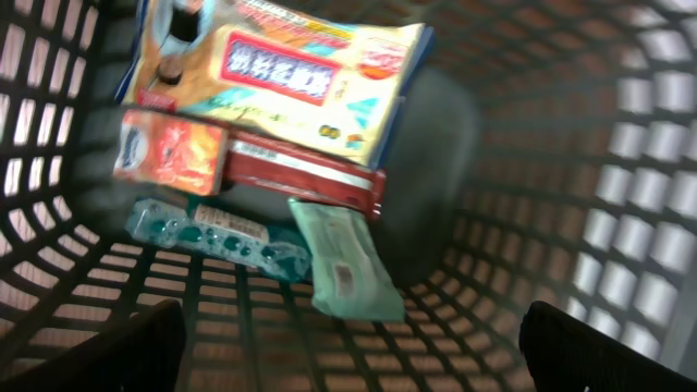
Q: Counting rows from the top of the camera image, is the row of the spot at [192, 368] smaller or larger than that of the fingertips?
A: The row number is larger for the spot at [192, 368].
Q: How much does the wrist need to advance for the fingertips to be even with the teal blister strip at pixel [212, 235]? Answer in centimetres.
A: Looks like 16.7 centimetres.
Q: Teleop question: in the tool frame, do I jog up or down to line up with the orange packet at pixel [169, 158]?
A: It's down in the gripper's frame.
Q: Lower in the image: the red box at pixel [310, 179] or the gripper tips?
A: The gripper tips are lower in the image.
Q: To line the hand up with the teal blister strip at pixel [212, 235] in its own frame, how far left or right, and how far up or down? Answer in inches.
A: Go 4.3 inches left and 3.1 inches down.
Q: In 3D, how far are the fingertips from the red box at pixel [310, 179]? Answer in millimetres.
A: I'd put it at 246 millimetres.
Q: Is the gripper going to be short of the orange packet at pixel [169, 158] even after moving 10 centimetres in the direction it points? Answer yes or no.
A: Yes
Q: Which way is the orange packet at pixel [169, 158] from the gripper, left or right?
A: Confirmed: left.
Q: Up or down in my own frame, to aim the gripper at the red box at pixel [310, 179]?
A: The gripper should go down.
